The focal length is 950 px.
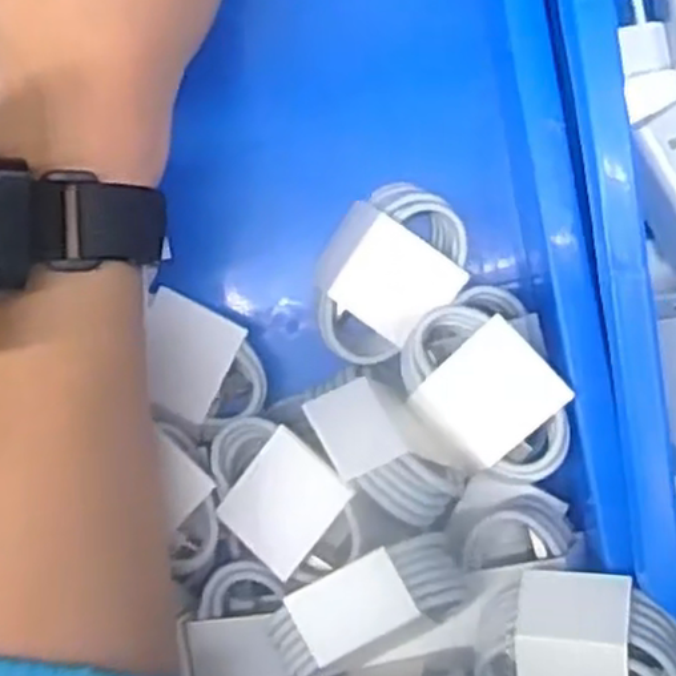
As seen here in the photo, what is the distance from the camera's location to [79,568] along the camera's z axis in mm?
274

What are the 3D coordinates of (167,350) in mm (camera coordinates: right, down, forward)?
(-61, 5, 345)

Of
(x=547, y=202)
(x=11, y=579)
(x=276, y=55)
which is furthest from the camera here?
(x=276, y=55)

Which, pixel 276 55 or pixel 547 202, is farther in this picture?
pixel 276 55

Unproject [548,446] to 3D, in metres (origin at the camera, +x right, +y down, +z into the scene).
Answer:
(0.069, 0.035, 0.307)

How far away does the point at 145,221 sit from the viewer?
0.963 feet

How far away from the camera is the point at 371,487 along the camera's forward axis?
30.7cm

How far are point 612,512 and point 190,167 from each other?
196mm

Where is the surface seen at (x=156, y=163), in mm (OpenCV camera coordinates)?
(-54, -52, 288)

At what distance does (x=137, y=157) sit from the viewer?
281 mm

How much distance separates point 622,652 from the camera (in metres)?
0.282

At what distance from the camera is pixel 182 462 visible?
1.060 feet

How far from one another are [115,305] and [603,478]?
0.521 ft

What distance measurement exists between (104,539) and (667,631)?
6.84 inches

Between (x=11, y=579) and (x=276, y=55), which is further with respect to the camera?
(x=276, y=55)

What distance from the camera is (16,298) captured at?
0.279 meters

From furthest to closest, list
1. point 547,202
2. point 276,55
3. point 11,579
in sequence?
1. point 276,55
2. point 547,202
3. point 11,579

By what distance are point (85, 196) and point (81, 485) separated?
83mm

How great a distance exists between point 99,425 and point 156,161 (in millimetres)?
80

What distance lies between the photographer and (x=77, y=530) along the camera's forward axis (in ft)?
0.906

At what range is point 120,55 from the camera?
0.275m

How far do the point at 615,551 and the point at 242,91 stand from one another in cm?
21.1

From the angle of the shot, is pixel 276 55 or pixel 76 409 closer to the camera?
pixel 76 409
